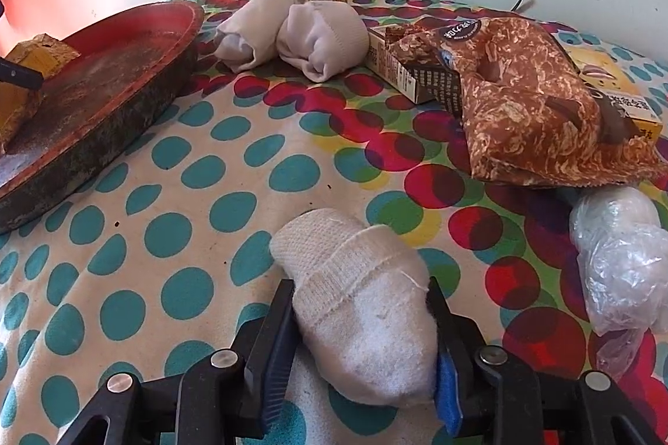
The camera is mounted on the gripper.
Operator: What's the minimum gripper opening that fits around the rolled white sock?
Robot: 3.8 centimeters
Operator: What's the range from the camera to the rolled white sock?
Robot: 9.1 centimeters
